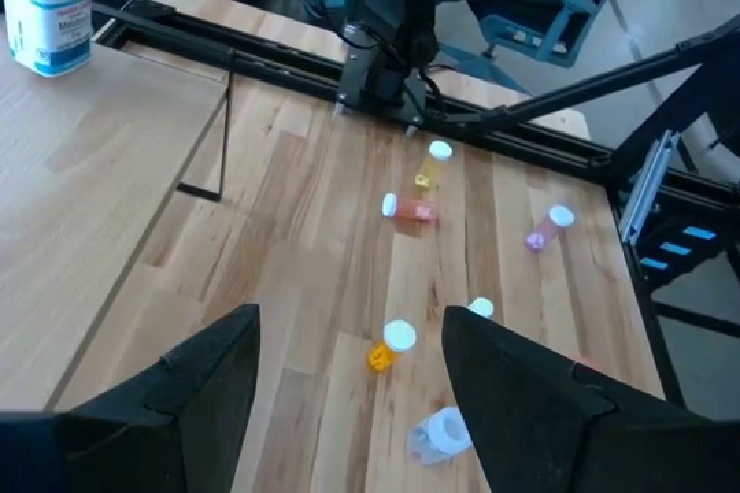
[request] What translation, sideways and vertical only, points the jaws at the white bottle at pixel (50, 29) (inches)?
[reply] 7.9 in left; 3.8 in up
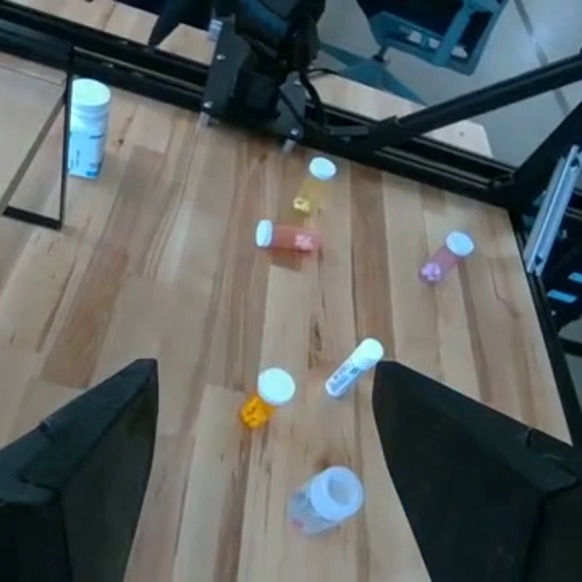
[request] What translation, sideways and vertical only, points the jaws at the white cap at pixel (277, 387) (inches)?
[reply] 0.9 in right; 5.3 in down
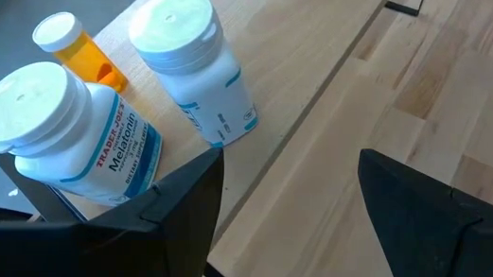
[request] What translation, sideways and vertical only, points the jaws at the slim translucent orange bottle at pixel (61, 37) (inches)?
[reply] 5.2 in left; 1.4 in up
